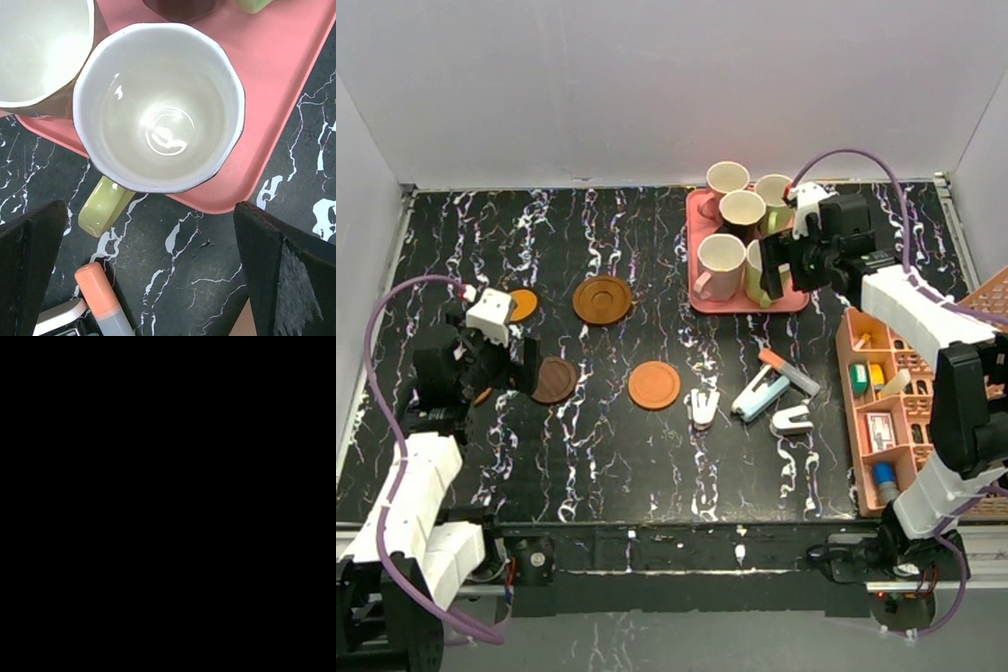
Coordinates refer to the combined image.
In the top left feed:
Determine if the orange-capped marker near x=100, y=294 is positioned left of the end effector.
Yes
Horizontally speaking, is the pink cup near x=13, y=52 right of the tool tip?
No
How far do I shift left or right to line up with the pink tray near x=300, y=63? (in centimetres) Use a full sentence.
Measured sideways from the fingers, the position of the pink tray near x=300, y=63 is 12.1 centimetres right.
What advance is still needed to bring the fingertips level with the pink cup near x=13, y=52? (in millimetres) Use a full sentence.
For the fingertips to be even with the pink cup near x=13, y=52, the arm must advance 74 millimetres.
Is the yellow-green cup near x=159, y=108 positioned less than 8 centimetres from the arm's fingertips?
Yes
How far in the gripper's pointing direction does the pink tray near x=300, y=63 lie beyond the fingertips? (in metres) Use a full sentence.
Along the gripper's pointing direction, the pink tray near x=300, y=63 lies ahead of the fingertips by 0.141 metres.
